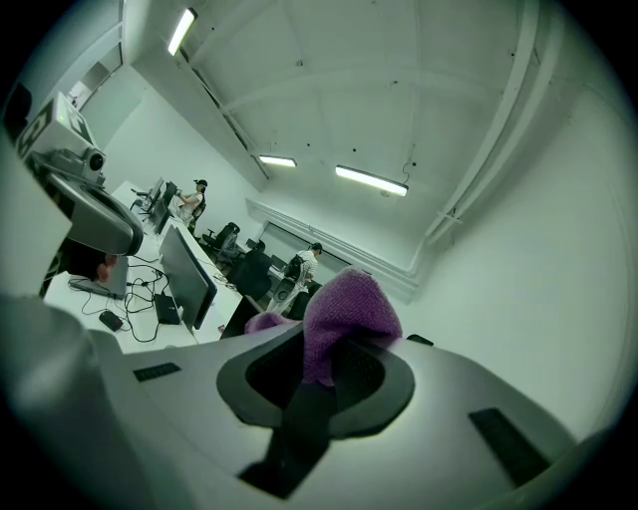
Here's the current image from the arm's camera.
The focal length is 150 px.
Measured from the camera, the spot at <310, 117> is 222.9 cm away.
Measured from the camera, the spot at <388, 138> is 189.9 cm away.
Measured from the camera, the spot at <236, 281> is 132.6 cm away.
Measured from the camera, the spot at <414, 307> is 260.6 cm away.
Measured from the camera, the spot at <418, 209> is 274.9 cm away.
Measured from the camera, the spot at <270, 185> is 507.7 cm away.
